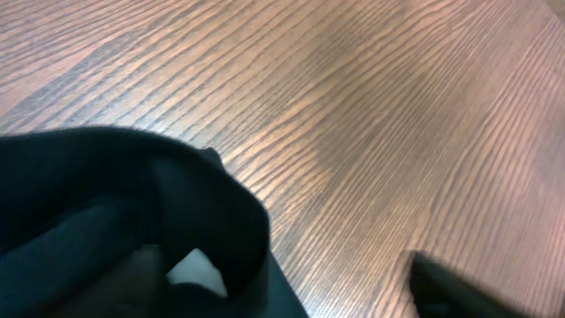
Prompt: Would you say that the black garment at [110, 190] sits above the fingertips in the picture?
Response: yes

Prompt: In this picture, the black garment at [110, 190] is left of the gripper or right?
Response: left

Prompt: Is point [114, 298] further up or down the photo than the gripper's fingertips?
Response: down

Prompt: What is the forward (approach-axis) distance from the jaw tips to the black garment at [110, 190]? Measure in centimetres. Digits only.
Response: 8

